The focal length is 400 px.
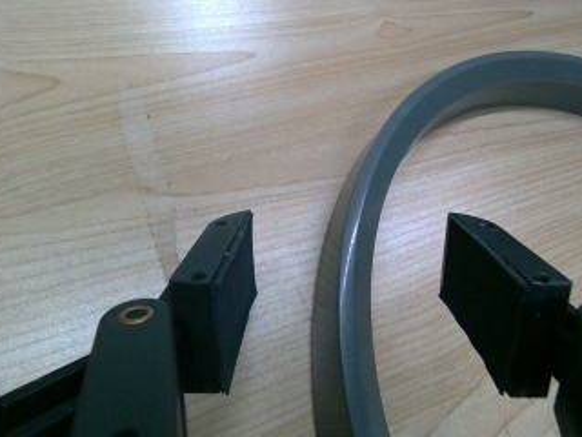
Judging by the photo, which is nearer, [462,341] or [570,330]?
[570,330]

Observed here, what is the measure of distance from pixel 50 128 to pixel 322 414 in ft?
0.40

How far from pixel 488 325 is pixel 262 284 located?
6.7cm

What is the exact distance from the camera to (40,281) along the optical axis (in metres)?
0.11

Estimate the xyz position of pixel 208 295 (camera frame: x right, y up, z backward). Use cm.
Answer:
(-1.4, -1.4, -7.1)

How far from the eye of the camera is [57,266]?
115 mm

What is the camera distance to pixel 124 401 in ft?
0.17

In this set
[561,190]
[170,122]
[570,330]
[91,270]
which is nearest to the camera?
[570,330]

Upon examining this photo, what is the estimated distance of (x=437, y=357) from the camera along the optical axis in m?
0.12

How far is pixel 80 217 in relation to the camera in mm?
122

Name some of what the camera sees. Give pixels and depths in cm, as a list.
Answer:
- table (66, 137): 13.3 cm

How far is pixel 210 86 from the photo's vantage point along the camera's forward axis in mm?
153

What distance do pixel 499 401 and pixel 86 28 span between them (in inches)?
7.73

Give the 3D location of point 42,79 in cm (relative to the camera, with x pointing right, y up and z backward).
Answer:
(-8.5, 4.8, -14.1)

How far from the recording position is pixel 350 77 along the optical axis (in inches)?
6.67

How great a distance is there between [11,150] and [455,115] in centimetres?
16.6

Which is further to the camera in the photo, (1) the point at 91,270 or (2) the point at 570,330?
(1) the point at 91,270

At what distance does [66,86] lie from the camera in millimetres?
141
